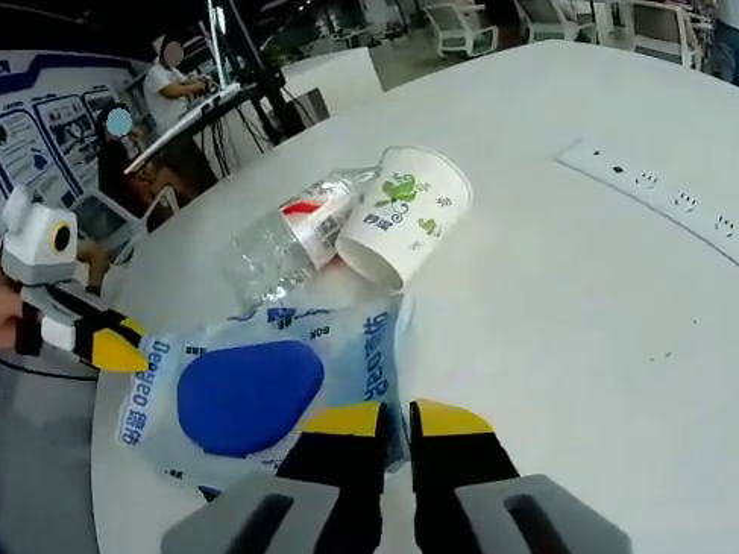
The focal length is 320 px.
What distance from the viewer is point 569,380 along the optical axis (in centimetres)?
13.1

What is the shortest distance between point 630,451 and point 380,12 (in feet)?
18.79

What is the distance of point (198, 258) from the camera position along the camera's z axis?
0.36 meters

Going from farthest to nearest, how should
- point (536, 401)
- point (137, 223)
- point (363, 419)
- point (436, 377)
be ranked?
point (137, 223), point (436, 377), point (536, 401), point (363, 419)

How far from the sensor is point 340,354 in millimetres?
171

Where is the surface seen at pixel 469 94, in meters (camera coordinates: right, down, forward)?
(0.155, -0.285, 0.428)

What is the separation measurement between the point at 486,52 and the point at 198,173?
259.1 cm

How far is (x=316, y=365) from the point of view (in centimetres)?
16.5

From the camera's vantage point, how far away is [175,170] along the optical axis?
1.56 meters

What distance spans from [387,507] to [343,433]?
7.6 cm

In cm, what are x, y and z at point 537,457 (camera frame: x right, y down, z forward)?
(7.4, 8.3, 11.3)

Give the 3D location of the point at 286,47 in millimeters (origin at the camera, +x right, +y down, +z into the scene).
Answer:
(-1341, -3447, 3850)

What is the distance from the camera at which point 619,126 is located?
24.7 centimetres

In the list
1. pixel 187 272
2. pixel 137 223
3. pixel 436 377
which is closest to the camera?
pixel 436 377

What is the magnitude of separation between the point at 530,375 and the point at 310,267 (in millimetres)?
172

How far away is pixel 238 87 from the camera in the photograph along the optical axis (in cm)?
45.7

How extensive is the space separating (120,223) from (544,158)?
5.675ft

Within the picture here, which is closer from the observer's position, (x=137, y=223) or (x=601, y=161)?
(x=601, y=161)

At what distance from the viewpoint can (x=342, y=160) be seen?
1.304 ft

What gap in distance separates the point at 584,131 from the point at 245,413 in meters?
0.39

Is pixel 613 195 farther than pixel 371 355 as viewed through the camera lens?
Yes

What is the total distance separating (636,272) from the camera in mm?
147

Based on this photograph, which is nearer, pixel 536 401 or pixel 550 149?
pixel 536 401
